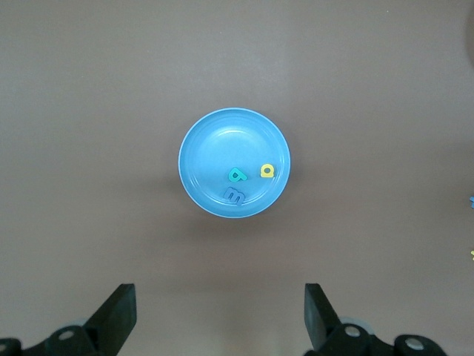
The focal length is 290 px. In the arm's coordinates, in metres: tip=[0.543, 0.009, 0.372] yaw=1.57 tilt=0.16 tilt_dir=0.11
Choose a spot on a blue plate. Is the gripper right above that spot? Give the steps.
Blue plate: at (234, 152)
Going straight down, the gripper lands at: (229, 164)
Error right in the image ≈ 0.008 m
Error up in the image ≈ 0.022 m
Image right, in the arm's axes = (cos(yaw), sin(yaw)) = (cos(1.57), sin(1.57)) = (0.001, 1.000)
Image up, in the arm's axes = (-sin(yaw), cos(yaw)) = (-1.000, 0.001)
Move = error right × image right + error up × image up = 0.008 × (0.001, 1.000) + 0.022 × (-1.000, 0.001) = (-0.022, 0.008) m
Goal = tip + move = (0.543, 0.009) + (-0.022, 0.008) = (0.521, 0.017) m
Length of the move = √((-0.022)² + 0.008²) = 0.023 m
Lined up (within 0.02 m)? 0.023 ≥ 0.02, so no
